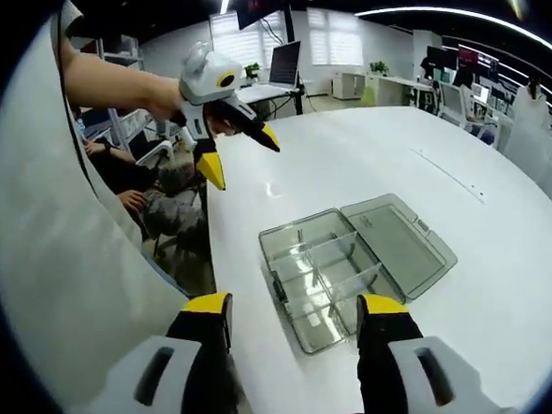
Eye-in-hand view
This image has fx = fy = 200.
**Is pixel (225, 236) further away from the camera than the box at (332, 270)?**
yep

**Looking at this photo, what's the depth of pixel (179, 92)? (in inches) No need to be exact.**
about 9 in

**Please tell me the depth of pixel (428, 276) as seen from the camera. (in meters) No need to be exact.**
about 0.19 m

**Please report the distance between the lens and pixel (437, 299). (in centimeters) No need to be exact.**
about 17 cm

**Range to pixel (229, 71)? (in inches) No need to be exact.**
about 8 in

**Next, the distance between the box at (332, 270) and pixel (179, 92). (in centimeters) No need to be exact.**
about 33 cm

